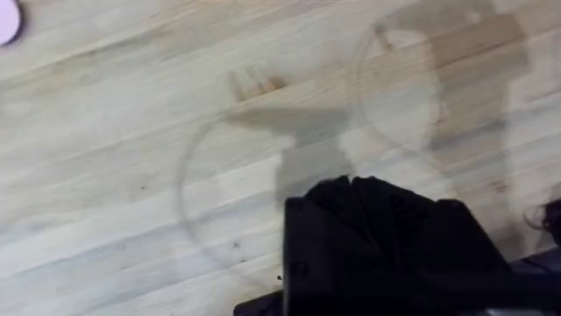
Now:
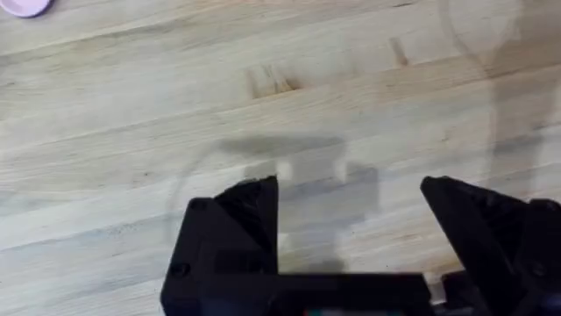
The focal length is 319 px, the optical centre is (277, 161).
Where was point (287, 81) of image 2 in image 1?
[272, 80]
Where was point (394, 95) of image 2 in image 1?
[382, 82]
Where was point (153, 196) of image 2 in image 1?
[153, 208]
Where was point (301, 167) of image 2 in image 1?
[295, 165]
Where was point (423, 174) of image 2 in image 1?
[420, 158]
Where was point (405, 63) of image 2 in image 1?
[389, 48]
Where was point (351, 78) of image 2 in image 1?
[335, 70]
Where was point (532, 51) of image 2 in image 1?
[521, 20]
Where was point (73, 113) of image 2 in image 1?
[62, 136]
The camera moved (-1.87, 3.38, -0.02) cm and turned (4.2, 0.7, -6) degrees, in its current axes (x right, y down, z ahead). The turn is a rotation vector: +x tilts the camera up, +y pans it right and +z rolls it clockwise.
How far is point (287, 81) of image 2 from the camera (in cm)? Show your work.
Same point in image 1: (272, 80)
Lens distortion: small
Without the rotation = (272, 80) rotated by (-4.2, -0.7, 6) degrees = (275, 104)
Disparity in y = 104 - 81 = 23 px
Pixels from centre = 104 - 161 = -57 px
Depth = (focal length * move down - pixels from centre * move ahead) / disparity = (319 * 3.38 - (-57) * (-0.02)) / 23 = (1078.22 - 1.14) / 23 = 1077.08 / 23 = 46.8 cm
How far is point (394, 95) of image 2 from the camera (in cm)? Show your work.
Same point in image 1: (382, 82)
Lens distortion: small
Without the rotation = (382, 82) rotated by (-4.2, -0.7, 6) degrees = (383, 118)
Disparity in y = 118 - 95 = 23 px
Pixels from centre = 118 - 161 = -43 px
Depth = (focal length * move down - pixels from centre * move ahead) / disparity = (319 * 3.38 - (-43) * (-0.02)) / 23 = (1078.22 - 0.86) / 23 = 1077.36 / 23 = 46.8 cm
